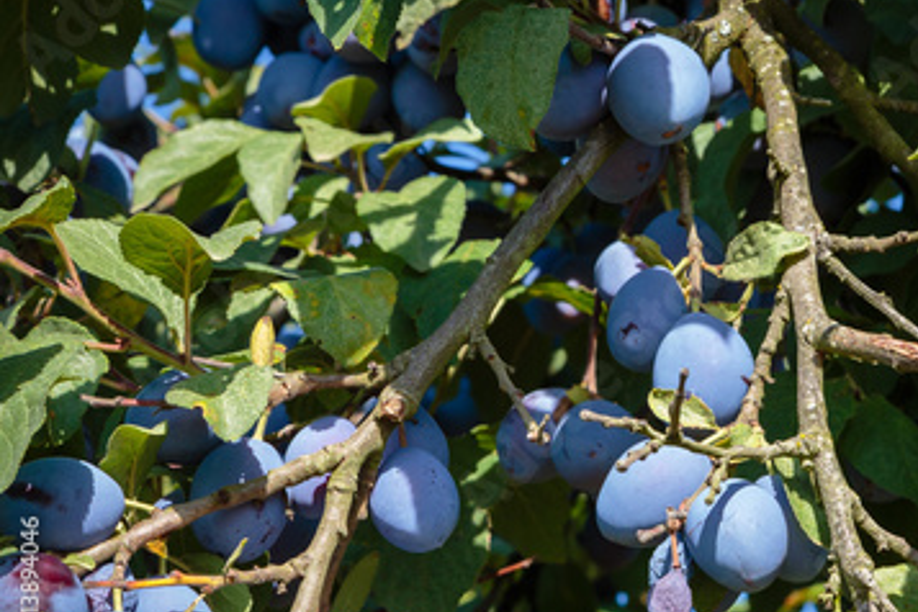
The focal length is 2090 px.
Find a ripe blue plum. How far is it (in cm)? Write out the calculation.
Location: (245, 513)
Endpoints: (240, 441), (240, 561)
Size in the image = 561 - 441 = 120 px
Real size ≈ 4.6 cm
Depth = focal length · real size / size in the image = 2090 · 4.6 / 120 = 80.1 cm
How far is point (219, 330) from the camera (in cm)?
97.0
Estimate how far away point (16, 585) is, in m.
0.728
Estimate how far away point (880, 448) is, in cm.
90.8
